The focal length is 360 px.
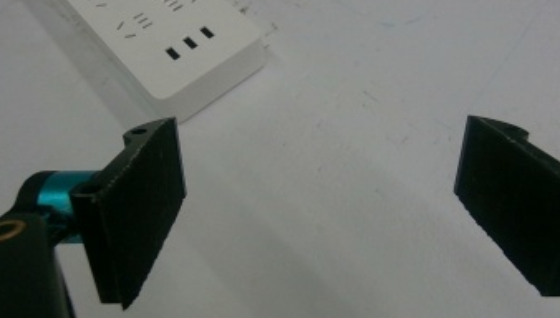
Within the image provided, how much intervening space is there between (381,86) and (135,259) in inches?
8.55

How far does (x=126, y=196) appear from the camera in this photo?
0.257ft

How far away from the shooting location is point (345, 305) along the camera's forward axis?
7.52 inches

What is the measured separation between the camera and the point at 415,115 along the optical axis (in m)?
0.244

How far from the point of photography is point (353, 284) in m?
0.196

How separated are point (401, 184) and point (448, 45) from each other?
12.6 centimetres

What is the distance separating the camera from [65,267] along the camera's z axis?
0.679ft

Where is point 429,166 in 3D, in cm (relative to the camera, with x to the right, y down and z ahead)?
(9.5, 0.5, 22.6)

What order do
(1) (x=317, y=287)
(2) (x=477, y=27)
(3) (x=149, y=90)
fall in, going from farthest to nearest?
1. (2) (x=477, y=27)
2. (3) (x=149, y=90)
3. (1) (x=317, y=287)

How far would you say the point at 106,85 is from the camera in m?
0.267

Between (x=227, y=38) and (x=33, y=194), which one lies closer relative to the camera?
(x=33, y=194)

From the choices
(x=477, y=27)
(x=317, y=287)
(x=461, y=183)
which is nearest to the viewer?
(x=461, y=183)

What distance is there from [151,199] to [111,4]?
23.2cm

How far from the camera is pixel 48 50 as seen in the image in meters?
0.285

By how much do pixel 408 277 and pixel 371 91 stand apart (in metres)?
0.127

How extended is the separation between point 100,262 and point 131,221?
10mm

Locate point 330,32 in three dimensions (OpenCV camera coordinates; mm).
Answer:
(40, -100, 282)

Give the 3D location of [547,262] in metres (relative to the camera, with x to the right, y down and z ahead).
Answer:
(0.058, 0.022, 0.076)

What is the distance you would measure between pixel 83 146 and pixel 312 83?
16.2 centimetres

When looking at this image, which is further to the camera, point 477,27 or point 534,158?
point 477,27

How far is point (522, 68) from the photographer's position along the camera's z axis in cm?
25.8

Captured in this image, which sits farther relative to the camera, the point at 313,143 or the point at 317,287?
the point at 313,143

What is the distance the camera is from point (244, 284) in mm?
198
